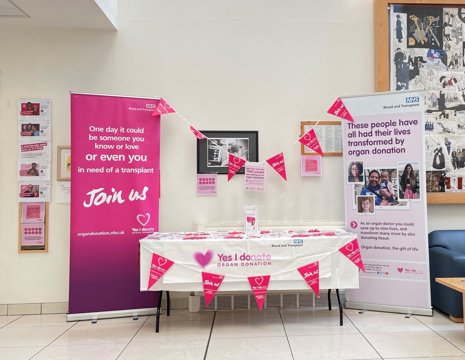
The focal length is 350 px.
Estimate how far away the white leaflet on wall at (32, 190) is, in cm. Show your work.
Edge pixels: (17, 190), (50, 190)
Physical span ≈ 31.4 cm
Span in pixels = 50 − 17 = 33 px
Depth = focal length × physical span / span in pixels = 350 × 31.4 / 33 = 333.0 cm
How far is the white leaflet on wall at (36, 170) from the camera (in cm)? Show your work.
Edge pixels: (18, 171), (50, 170)
Physical span ≈ 31.4 cm
Span in pixels = √((50 − 18)² + (171 − 170)²) = 32 px
Depth = focal length × physical span / span in pixels = 350 × 31.4 / 32 = 343.4 cm
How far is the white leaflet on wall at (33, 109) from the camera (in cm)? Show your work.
Edge pixels: (18, 109), (51, 109)
Physical span ≈ 31.9 cm
Span in pixels = 51 − 18 = 33 px
Depth = focal length × physical span / span in pixels = 350 × 31.9 / 33 = 338.3 cm
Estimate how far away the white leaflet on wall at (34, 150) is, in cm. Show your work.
Edge pixels: (18, 151), (51, 150)
Physical span ≈ 31.5 cm
Span in pixels = √((51 − 18)² + (151 − 150)²) = 33 px
Depth = focal length × physical span / span in pixels = 350 × 31.5 / 33 = 334.1 cm
